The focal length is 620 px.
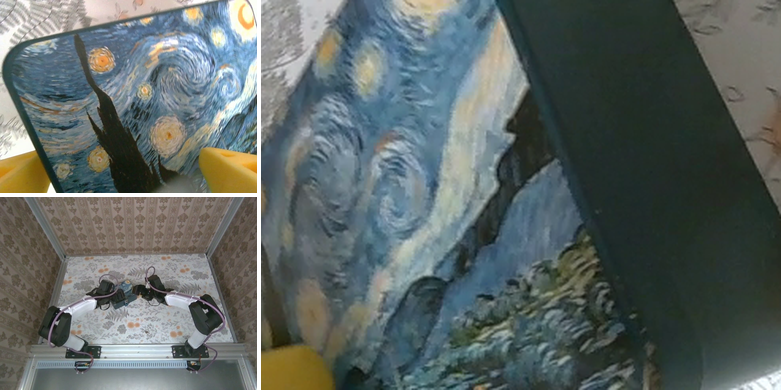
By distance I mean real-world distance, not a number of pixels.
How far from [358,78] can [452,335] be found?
7.3 cm

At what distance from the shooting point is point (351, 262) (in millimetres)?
164

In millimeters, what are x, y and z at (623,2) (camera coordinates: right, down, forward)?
(25, -47, 153)

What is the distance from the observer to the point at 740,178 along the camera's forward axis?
0.15 m

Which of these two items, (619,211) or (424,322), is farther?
(424,322)

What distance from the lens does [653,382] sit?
0.10 m

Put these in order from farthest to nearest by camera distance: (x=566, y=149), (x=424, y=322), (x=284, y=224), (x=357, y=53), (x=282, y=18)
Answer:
(x=282, y=18)
(x=284, y=224)
(x=357, y=53)
(x=424, y=322)
(x=566, y=149)

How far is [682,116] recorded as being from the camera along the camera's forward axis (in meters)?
0.14

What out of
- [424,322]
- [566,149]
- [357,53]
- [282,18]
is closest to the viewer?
[566,149]

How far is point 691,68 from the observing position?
0.532 ft

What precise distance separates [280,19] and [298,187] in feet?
0.82

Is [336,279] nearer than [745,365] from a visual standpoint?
No

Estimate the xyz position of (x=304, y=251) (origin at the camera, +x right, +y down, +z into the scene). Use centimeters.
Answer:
(-6.5, 1.7, 18.6)

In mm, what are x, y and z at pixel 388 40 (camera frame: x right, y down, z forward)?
(-32, -37, 151)

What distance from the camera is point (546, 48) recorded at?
120 mm

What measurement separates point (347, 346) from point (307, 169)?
0.178 feet

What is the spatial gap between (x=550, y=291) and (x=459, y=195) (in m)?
0.03

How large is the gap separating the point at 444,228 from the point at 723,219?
61 mm

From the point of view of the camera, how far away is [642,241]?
0.361 ft

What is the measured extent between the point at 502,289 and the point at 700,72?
0.09 m

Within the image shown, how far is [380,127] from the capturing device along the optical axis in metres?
0.15

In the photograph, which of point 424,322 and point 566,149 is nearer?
point 566,149

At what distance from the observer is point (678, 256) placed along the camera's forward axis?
11.6 centimetres
